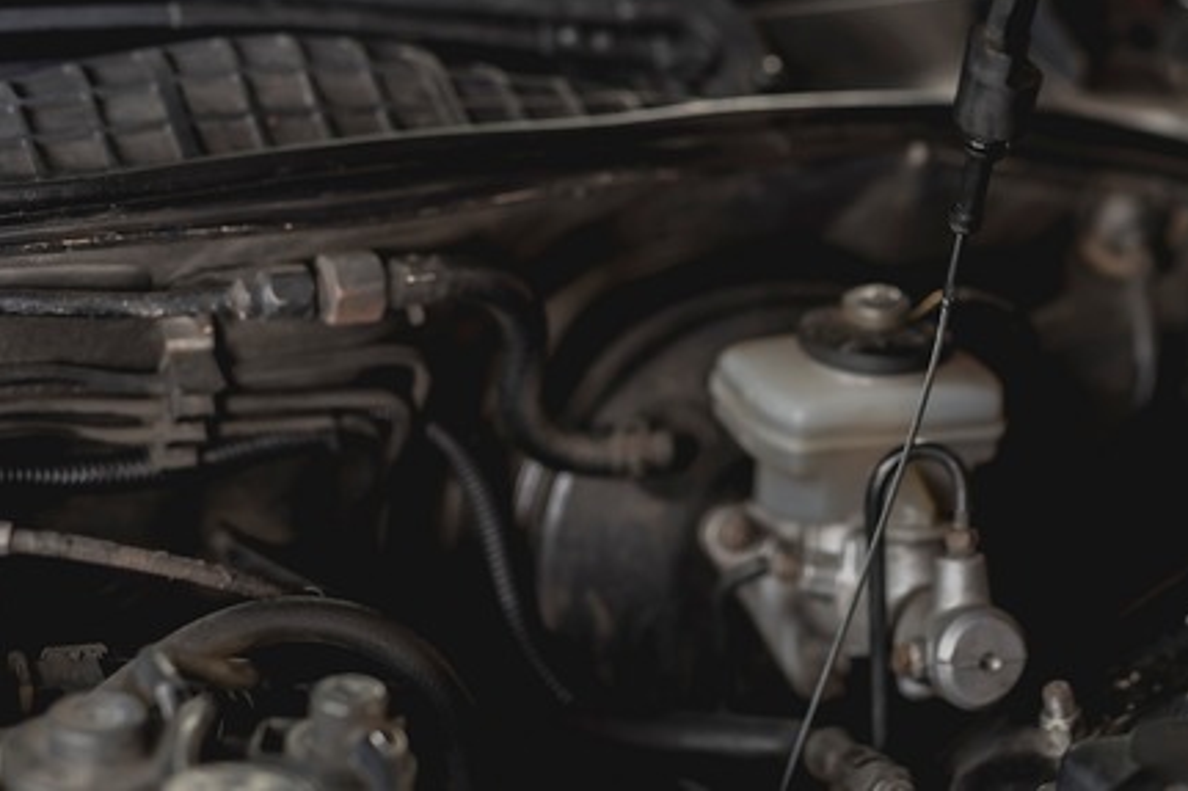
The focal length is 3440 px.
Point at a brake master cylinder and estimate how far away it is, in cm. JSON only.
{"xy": [828, 494], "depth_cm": 115.8}
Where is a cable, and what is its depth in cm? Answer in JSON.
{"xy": [497, 555], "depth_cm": 115.9}
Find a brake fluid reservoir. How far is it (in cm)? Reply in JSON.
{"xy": [847, 403], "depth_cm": 113.7}
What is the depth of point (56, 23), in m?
1.193
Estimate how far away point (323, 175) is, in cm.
112.1
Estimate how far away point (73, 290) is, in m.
1.068
